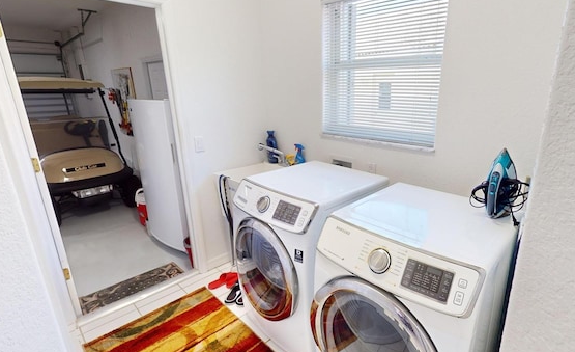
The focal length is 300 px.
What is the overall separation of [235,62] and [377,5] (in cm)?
120

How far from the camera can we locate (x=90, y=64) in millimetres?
5217

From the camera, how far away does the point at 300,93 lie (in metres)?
2.45

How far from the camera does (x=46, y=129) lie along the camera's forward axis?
419 cm

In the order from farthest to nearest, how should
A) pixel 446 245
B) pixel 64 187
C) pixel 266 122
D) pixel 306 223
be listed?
pixel 64 187
pixel 266 122
pixel 306 223
pixel 446 245

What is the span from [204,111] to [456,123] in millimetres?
1793

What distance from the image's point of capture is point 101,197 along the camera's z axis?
12.6ft

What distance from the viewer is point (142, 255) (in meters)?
2.98

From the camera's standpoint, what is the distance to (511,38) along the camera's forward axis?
1363mm

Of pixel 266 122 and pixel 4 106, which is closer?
pixel 4 106

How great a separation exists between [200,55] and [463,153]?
1947mm

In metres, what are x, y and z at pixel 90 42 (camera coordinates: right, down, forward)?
(-3.12, -2.12, 4.93)

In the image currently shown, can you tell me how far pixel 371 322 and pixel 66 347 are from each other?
3.38ft

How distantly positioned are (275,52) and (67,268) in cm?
225

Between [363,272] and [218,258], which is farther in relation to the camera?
[218,258]

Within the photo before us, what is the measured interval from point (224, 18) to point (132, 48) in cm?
199

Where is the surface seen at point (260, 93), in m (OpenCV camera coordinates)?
(-0.24, -0.74, 2.73)

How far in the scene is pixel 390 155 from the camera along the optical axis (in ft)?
6.48

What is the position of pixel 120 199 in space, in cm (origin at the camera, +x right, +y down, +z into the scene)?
(-248, 36, 457)

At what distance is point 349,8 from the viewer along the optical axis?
2.03 m

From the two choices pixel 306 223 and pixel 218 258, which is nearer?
pixel 306 223

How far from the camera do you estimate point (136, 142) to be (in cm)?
298

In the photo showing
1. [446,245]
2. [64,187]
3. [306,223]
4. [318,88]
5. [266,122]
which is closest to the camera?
[446,245]
